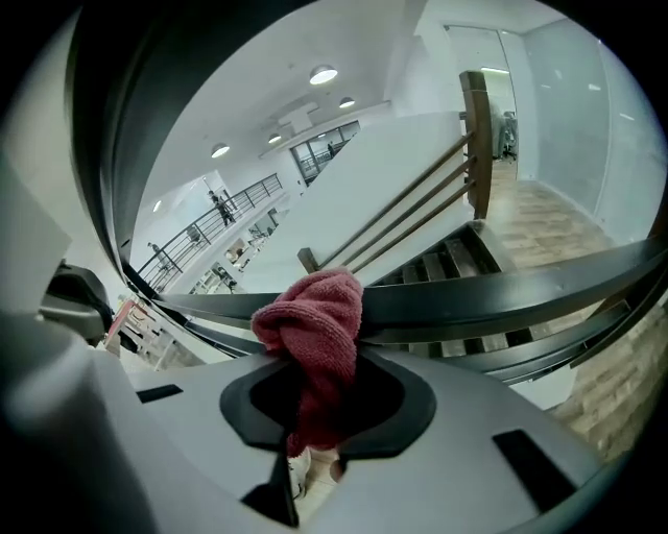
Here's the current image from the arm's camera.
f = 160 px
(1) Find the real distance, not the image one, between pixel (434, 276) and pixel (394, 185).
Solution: Approximately 0.98 m.
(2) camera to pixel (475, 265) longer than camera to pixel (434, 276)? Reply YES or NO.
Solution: NO
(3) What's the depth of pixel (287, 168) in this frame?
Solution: Pixel (287, 168) sits about 7.44 m away.
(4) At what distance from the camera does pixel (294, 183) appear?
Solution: Somewhere near 7.92 m.
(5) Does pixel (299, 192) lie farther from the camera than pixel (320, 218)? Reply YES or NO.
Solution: YES
